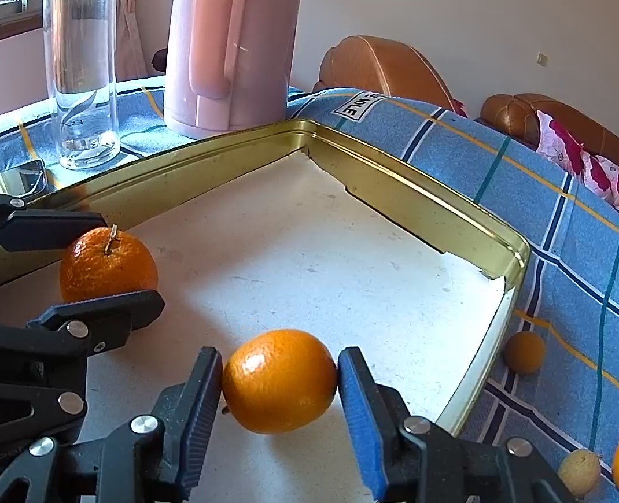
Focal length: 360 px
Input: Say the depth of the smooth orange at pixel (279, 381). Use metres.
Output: 0.098
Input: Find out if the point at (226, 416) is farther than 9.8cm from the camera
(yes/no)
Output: Yes.
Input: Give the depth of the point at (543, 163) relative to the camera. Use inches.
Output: 11.9
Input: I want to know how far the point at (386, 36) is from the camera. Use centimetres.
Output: 200.5
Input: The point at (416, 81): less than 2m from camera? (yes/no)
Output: Yes.
